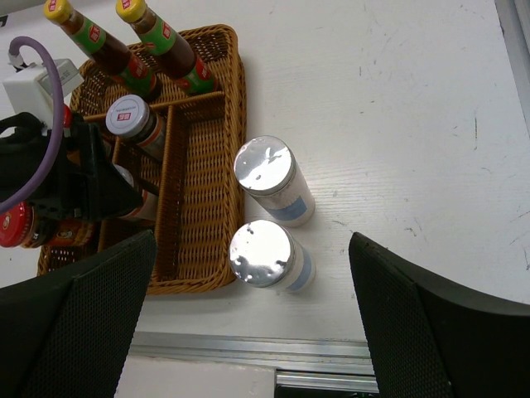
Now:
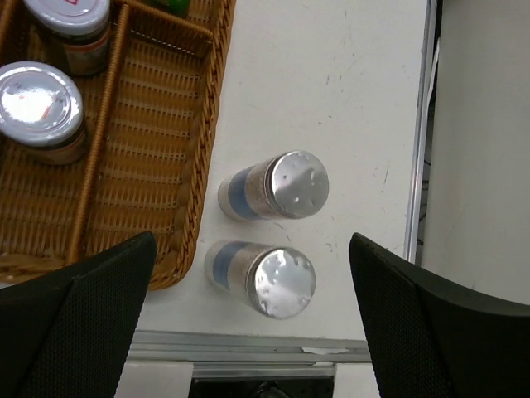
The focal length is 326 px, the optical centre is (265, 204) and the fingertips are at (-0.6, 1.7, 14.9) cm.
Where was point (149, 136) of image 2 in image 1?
[206, 183]
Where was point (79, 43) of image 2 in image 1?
[143, 139]
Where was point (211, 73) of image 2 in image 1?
[226, 119]
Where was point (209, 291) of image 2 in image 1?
[278, 298]
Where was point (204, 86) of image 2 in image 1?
[228, 131]
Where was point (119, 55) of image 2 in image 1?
[169, 136]
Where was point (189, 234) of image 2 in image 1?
[227, 242]
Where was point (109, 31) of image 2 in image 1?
[163, 125]
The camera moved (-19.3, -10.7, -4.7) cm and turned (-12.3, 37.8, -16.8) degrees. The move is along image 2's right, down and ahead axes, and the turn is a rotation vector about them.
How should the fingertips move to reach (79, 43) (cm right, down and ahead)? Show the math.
Same point in image 1: (143, 139)
Lens distortion: small
Corrected for the turn = (143, 139) rotated by (12.3, -37.8, 16.8) degrees = (-232, -143)
Parallax in x = -232 − 79 = -311 px
Pixels from centre = -232 − 265 = -497 px
Depth = (focal length × move right − pixels from centre × move ahead) / parallax = (326 × (-19.3) − (-497) × (-4.7)) / (-311) = (-6291.8 − 2335.9) / (-311) = -8627.7 / (-311) = 27.7 cm
Right of the camera ≈ -16.0 cm
Down from the camera ≈ -13.9 cm
Offset = (right, down, depth) − fingertips = (-16.0, -13.9, 27.7) − (-0.6, 1.7, 14.9) = (-15.4, -15.6, 12.8) cm
Would closing now pinch that exact spot? no
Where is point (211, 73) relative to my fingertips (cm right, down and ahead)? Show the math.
Same point in image 1: (226, 119)
Lens distortion: small
Corrected for the turn = (226, 119) rotated by (12.3, -37.8, 16.8) degrees = (-14, -67)
Parallax in x = -14 − 211 = -225 px
Pixels from centre = -14 − 265 = -279 px
Depth = (focal length × move right − pixels from centre × move ahead) / parallax = (326 × (-19.3) − (-279) × (-4.7)) / (-225) = (-6291.8 − 1311.3) / (-225) = -7603.1 / (-225) = 33.8 cm
Right of the camera = (x − centre x) × depth / focal length = (211 − 265) × 33.8 / 326 = -5.6 cm
Down from the camera = (y − centre y) × depth / focal length = (73 − 204) × 33.8 / 326 = -13.6 cm
Offset = (right, down, depth) − fingertips = (-5.6, -13.6, 33.8) − (-0.6, 1.7, 14.9) = (-5.0, -15.3, 18.9) cm
Would closing now pinch that exact spot? no
